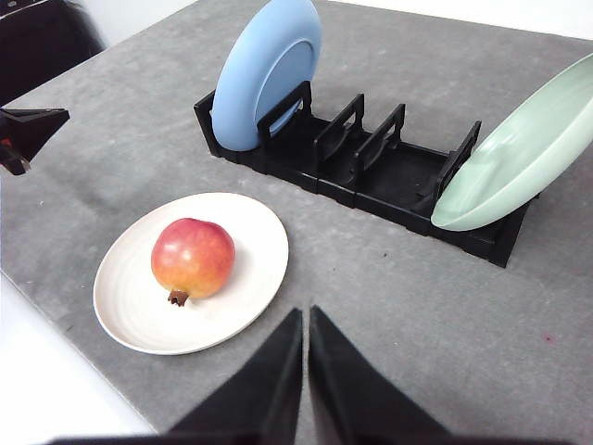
**Question:** Suppose the lens faces north horizontally: is the pomegranate more to the east or west of the image centre?
**Answer:** west

**Question:** If you cut the photo in half but wanted to keep the pomegranate, which half would you keep, right or left?
**Answer:** left

